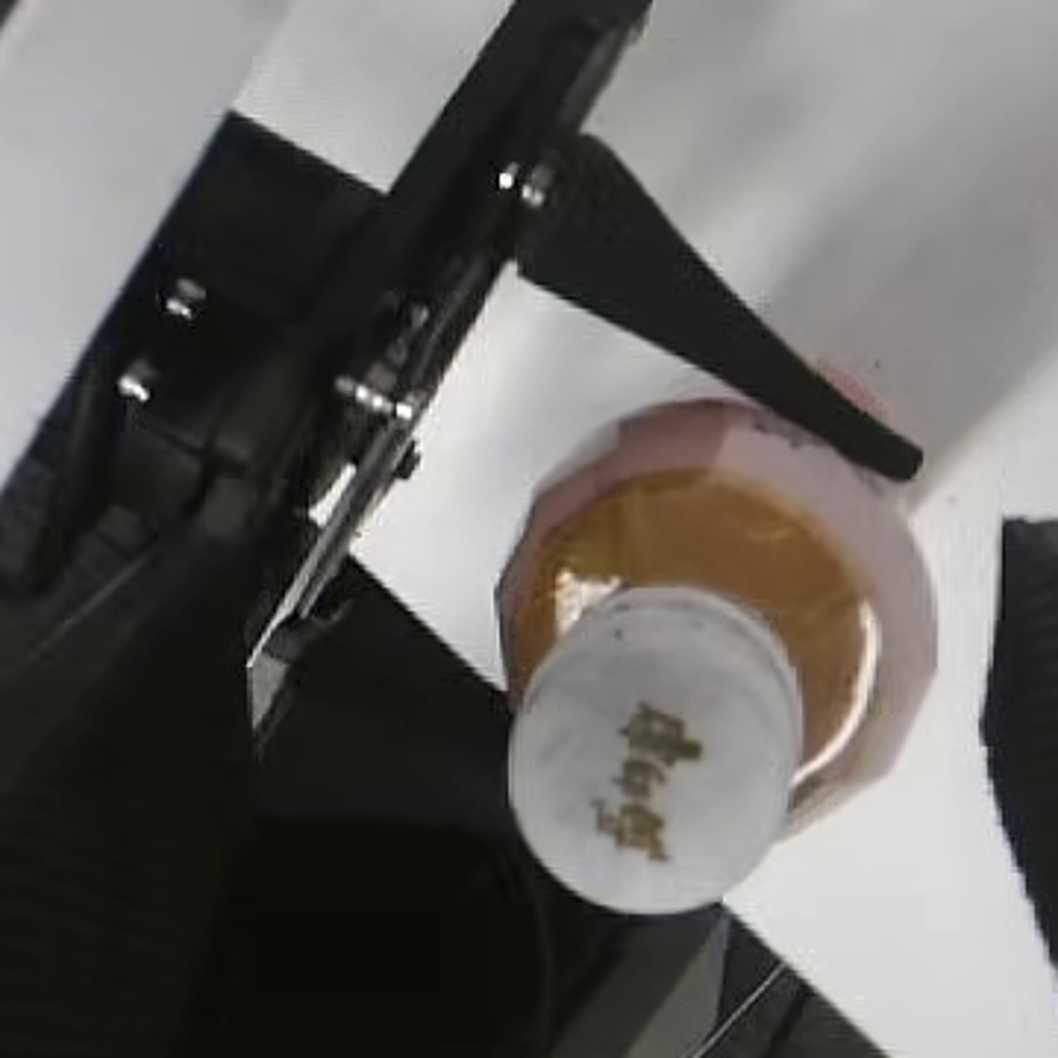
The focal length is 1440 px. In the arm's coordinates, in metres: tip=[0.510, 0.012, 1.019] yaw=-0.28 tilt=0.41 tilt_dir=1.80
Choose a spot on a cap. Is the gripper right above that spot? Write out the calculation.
Cap: pixel (656, 747)
Where the gripper would land: (724, 486)
Error right in the picture ≈ -0.001 m
Error up in the picture ≈ -0.018 m
Picture right, in the arm's axes = (cos(yaw), sin(yaw)) = (cos(-0.28), sin(-0.28)) = (0.961, -0.276)
Picture up, in the arm's axes = (-sin(yaw), cos(yaw)) = (0.276, 0.961)
Move = error right · picture right + error up · picture up = -0.001 · (0.961, -0.276) + (-0.018) · (0.276, 0.961) = (-0.006, -0.017) m
New position = tip + move = (0.510, 0.012) + (-0.006, -0.017) = (0.504, -0.005) m
Length of the move = √((-0.006)² + (-0.017)²) = 0.018 m
Lined up (within 0.02 m)? 0.018 < 0.02, so yes
